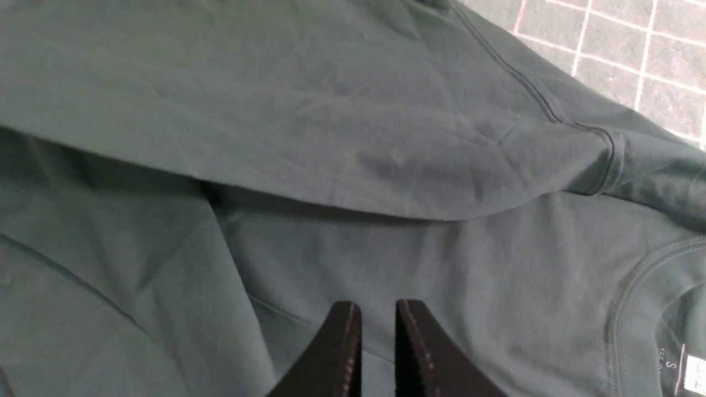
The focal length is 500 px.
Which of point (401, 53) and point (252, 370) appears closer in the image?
point (252, 370)

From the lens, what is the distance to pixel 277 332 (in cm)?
30.2

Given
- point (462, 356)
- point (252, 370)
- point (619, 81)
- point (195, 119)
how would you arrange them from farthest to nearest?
point (619, 81), point (195, 119), point (252, 370), point (462, 356)

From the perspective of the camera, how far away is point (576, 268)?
1.057 feet

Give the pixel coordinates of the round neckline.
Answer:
(623, 309)

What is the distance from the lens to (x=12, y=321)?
0.292m

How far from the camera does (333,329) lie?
9.8 centimetres

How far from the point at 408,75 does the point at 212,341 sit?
0.220 meters

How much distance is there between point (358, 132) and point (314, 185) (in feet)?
0.160

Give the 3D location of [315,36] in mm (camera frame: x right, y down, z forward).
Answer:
(-35, -125, 367)

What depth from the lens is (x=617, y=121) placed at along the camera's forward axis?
0.344m

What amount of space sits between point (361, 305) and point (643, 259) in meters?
0.185

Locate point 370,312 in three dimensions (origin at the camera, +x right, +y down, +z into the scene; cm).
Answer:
(0.4, 6.5, 30.8)

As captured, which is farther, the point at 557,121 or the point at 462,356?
the point at 557,121

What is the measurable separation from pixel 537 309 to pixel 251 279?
0.179 m

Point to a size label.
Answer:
[692, 369]

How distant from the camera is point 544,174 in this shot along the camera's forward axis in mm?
332

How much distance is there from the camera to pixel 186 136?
31.8 centimetres

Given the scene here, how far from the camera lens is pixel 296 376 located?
8.2 centimetres
